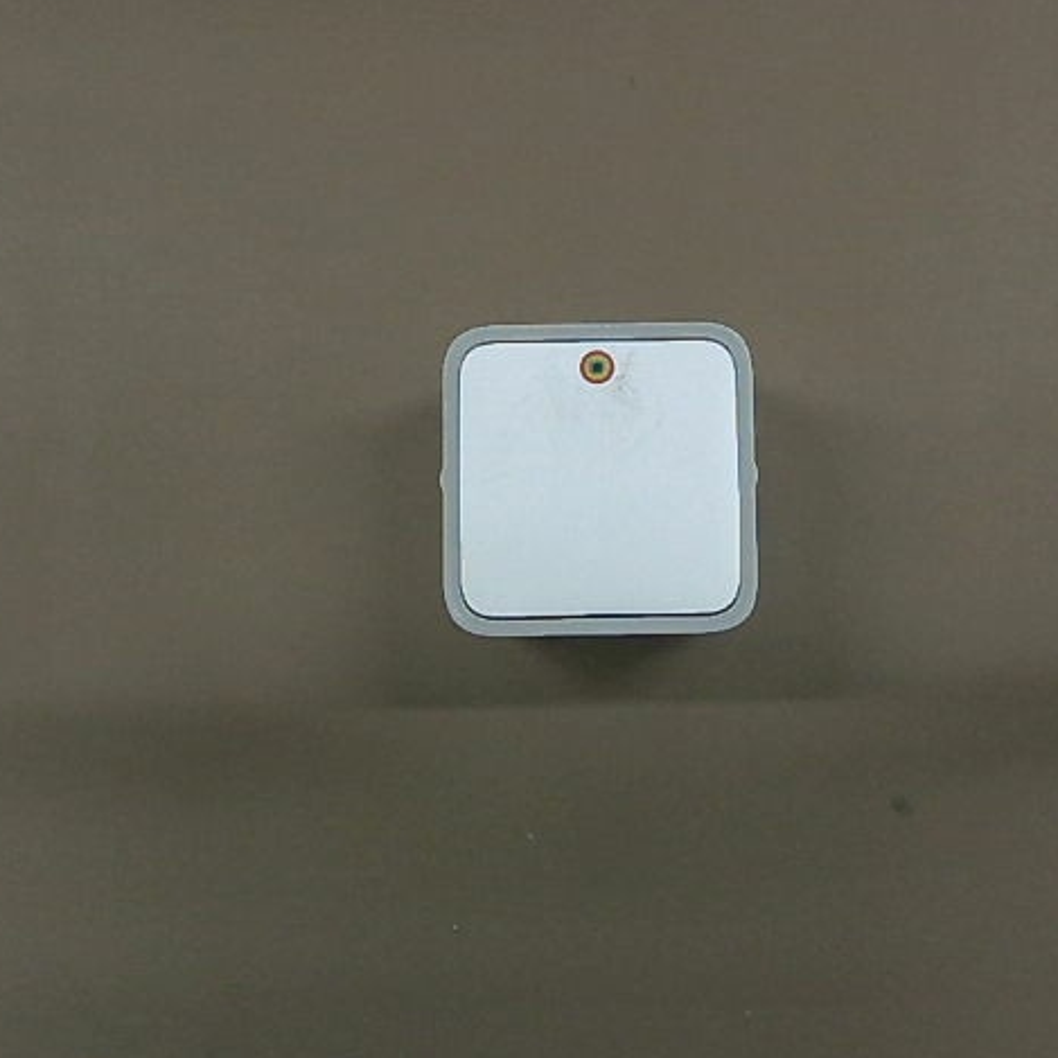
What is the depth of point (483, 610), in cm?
72.4
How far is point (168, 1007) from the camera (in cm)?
82.0
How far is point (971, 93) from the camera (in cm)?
88.0
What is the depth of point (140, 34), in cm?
88.2
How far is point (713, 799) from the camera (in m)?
0.837
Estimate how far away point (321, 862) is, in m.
0.831
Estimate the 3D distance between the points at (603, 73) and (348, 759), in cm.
40.9
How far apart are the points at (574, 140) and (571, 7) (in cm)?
7.8
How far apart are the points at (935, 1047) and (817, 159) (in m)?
0.487
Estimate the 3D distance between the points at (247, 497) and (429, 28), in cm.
28.6
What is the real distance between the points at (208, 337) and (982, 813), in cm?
50.1
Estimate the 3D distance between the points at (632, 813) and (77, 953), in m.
0.305
